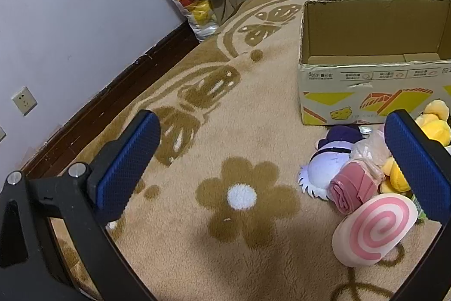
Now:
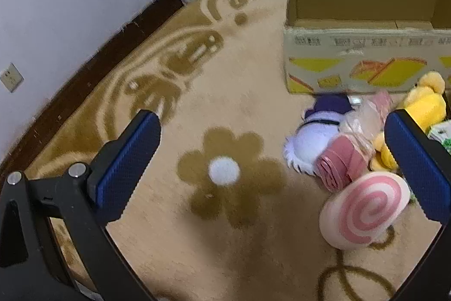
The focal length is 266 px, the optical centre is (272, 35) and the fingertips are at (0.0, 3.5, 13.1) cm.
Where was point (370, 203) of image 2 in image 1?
[379, 222]
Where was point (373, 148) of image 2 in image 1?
[383, 173]
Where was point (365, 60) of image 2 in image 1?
[374, 92]
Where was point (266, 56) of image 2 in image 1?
[281, 91]
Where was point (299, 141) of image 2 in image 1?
[312, 169]
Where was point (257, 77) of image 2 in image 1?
[273, 111]
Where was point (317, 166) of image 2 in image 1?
[330, 191]
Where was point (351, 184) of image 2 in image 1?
[362, 205]
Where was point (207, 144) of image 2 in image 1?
[226, 172]
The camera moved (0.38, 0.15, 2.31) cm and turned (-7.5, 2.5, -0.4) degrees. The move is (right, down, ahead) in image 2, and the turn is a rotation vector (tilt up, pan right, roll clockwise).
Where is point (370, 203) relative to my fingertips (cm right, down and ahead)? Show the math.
Same point in image 1: (379, 222)
Lens distortion: too large to triangulate
Depth by eye ≈ 17.2 cm
Right of the camera ≈ 7.8 cm
Down from the camera ≈ 13.5 cm
From the fingertips = (right, down, depth) − fingertips = (7.8, 13.5, 17.2) − (0.0, 3.5, 13.1) = (7.8, 10.0, 4.1) cm
Between the fingers? no
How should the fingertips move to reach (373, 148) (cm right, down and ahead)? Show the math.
Same point in image 1: (383, 173)
Lens distortion: too large to triangulate
Depth by eye ≈ 21.9 cm
Right of the camera ≈ 9.4 cm
Down from the camera ≈ 10.5 cm
From the fingertips = (right, down, depth) − fingertips = (9.4, 10.5, 21.9) − (0.0, 3.5, 13.1) = (9.4, 7.0, 8.8) cm
Between the fingers? no
